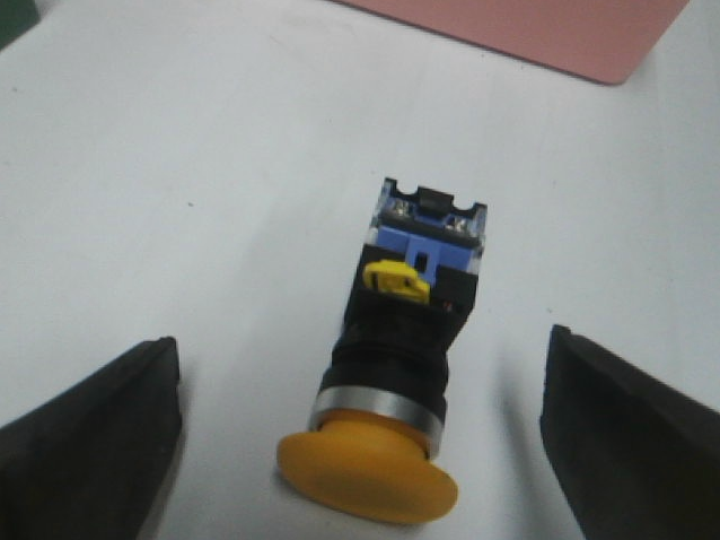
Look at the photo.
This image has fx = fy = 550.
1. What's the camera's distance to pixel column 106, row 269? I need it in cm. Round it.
Its depth is about 16 cm.
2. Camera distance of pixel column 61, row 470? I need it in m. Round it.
It's about 0.07 m away.
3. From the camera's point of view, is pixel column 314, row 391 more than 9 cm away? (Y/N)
Y
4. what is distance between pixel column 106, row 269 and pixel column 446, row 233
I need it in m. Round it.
Somewhere around 0.10 m.
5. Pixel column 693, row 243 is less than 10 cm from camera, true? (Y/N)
N
